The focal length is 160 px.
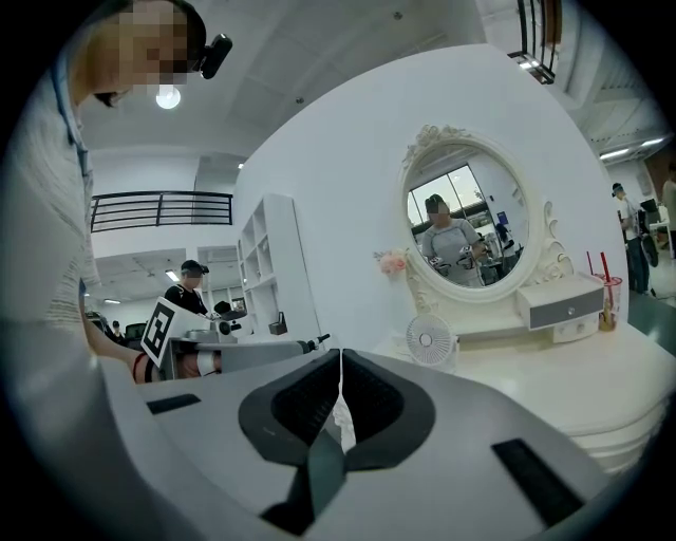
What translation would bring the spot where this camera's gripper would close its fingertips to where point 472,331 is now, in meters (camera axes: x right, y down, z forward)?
(0.425, 0.136, 0.296)

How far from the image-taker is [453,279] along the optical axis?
0.542 m

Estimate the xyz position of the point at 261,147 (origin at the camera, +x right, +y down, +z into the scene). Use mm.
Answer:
(-1119, -1758, 1793)

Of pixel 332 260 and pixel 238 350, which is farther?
pixel 332 260

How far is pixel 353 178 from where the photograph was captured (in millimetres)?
809

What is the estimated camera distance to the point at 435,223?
581 millimetres

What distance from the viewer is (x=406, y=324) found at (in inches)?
22.46

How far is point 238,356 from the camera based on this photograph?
0.113m

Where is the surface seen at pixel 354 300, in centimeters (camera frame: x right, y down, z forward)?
(8.0, 16.8, 90.6)

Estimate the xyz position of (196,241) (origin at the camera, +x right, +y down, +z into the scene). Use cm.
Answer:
(-269.1, -56.2, 238.0)

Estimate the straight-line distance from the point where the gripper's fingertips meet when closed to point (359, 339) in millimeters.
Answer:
883

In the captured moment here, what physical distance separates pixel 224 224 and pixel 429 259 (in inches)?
142.01

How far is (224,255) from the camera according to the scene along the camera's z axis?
118.84 inches

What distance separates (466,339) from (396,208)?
582 mm

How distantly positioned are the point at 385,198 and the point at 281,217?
80.5 cm

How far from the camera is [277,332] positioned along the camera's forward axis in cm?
142.4

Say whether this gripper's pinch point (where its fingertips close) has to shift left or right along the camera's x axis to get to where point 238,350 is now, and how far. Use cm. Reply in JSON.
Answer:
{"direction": "left", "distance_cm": 8.1}

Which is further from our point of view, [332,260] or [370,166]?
[332,260]

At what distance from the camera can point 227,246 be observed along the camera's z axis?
2759 mm

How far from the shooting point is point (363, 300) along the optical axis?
2.807 feet

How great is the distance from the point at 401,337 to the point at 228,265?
3930 mm

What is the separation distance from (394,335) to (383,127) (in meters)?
0.977

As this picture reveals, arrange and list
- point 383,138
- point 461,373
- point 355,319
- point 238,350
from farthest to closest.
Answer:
point 355,319 → point 383,138 → point 461,373 → point 238,350

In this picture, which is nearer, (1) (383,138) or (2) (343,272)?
(1) (383,138)

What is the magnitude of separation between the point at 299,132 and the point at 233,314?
7.768 ft

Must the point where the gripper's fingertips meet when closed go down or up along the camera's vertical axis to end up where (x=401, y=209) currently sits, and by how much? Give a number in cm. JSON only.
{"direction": "up", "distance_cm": 31.0}

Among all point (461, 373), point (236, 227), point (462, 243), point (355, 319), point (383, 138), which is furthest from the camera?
point (236, 227)
